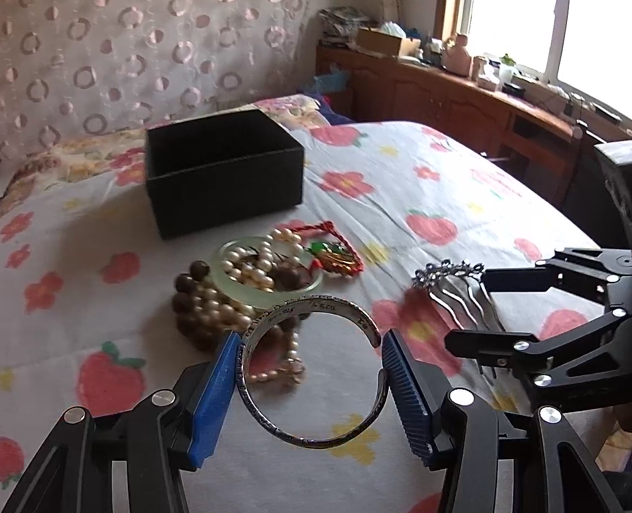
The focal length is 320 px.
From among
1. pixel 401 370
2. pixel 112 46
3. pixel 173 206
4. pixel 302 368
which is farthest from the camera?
pixel 112 46

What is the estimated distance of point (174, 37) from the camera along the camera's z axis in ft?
4.757

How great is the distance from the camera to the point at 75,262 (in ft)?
0.703

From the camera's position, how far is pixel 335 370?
0.169m

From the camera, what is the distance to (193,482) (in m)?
0.115

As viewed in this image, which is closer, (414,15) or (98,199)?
(98,199)

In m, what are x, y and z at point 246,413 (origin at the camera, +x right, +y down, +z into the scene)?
(-0.036, 0.081, 0.147)

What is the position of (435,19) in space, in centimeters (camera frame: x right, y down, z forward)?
(76.0, -150.0, 149.7)

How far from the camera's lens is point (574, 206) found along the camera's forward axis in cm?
61.3

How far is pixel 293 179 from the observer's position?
258mm

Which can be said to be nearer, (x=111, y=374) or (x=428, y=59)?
(x=111, y=374)

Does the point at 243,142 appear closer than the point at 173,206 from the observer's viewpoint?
No

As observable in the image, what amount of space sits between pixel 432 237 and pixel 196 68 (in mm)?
2023

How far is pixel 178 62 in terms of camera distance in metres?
1.575

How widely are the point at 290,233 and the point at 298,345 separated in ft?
0.257

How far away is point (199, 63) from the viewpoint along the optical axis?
1649 mm

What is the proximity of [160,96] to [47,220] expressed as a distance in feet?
6.040

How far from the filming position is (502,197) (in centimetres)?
33.3

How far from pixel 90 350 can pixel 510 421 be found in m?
0.220

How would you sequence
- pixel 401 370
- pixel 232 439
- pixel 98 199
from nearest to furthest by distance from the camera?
pixel 401 370 < pixel 232 439 < pixel 98 199

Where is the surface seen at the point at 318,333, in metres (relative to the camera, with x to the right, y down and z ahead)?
(0.001, 0.046, 0.188)

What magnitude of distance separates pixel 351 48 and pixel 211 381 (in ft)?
7.096

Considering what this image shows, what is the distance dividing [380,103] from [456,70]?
1.646 feet
